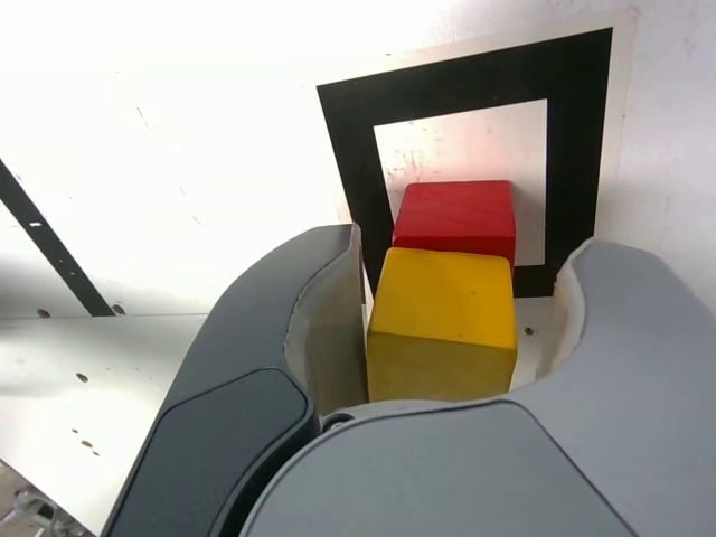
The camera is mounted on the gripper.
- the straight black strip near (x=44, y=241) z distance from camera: 0.245 metres
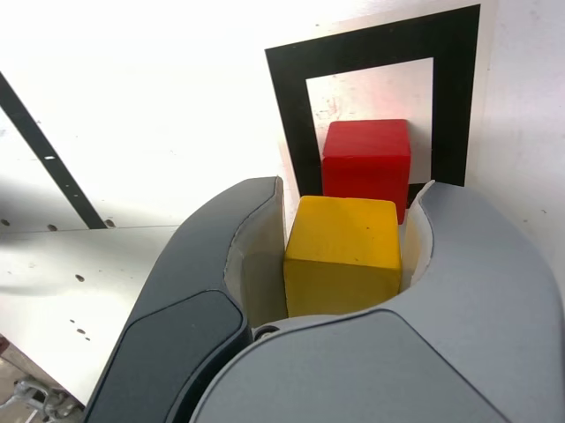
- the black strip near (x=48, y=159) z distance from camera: 0.252 metres
